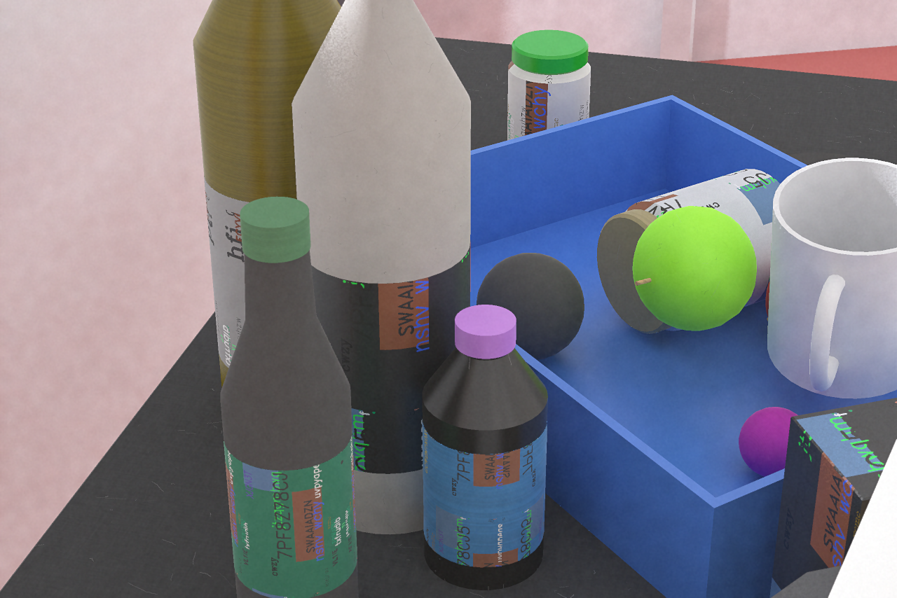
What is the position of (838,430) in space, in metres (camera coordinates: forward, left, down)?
(0.776, -0.178, 0.060)

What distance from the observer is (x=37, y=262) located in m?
1.323

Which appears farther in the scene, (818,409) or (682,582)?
(818,409)

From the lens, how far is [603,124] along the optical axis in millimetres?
1208

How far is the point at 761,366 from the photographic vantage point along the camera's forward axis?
1053 millimetres

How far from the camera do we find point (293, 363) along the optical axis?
0.753 meters

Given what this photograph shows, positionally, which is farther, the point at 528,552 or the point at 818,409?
the point at 818,409

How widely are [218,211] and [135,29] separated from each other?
1.840 feet

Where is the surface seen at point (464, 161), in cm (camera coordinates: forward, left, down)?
(83.3, -0.8, -6.8)

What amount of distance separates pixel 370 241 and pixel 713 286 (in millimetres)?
234

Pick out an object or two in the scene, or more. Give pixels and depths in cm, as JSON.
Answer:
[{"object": "jar", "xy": [547, 82], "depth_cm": 125.6}, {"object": "bottle", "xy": [484, 457], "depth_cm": 83.1}]

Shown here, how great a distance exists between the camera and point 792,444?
2.592 ft

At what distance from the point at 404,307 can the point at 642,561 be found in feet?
0.600

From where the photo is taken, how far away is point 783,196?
95.2 centimetres

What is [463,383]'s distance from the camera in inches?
32.57

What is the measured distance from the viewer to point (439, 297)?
0.852m

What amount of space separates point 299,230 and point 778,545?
0.930 ft

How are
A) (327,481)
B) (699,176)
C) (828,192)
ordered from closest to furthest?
(327,481) < (828,192) < (699,176)
